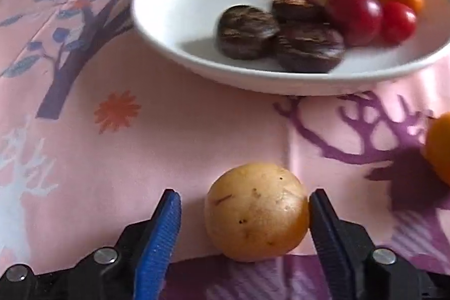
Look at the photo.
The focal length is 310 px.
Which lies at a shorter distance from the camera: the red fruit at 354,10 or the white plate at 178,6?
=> red fruit
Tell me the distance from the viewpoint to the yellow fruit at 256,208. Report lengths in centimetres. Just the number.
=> 9.8
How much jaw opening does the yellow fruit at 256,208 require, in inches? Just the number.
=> 1.5
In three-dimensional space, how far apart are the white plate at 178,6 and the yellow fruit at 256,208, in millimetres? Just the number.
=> 201
